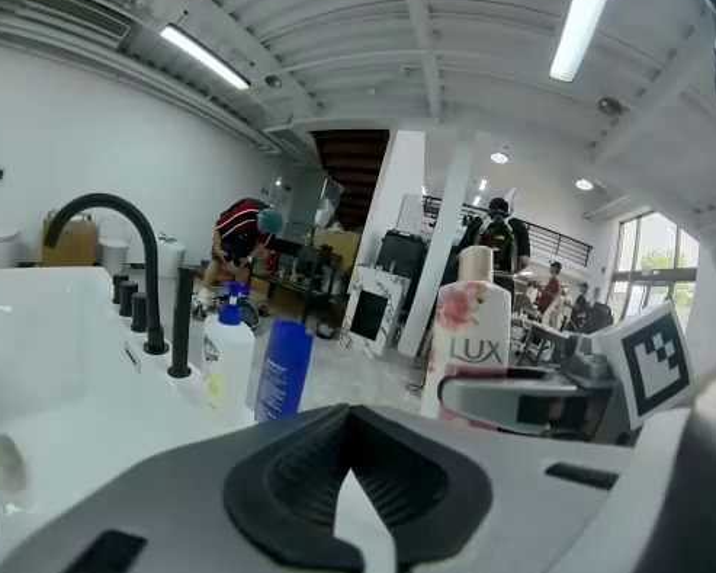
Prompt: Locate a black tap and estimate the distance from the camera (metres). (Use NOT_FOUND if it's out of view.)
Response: (x=150, y=255), 0.3 meters

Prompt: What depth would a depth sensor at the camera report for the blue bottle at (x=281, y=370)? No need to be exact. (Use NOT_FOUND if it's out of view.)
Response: 0.2 meters

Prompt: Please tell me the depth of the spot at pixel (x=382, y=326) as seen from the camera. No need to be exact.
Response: 2.0 meters

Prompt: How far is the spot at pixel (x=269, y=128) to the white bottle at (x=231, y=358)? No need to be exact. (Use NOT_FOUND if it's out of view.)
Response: 4.1 meters

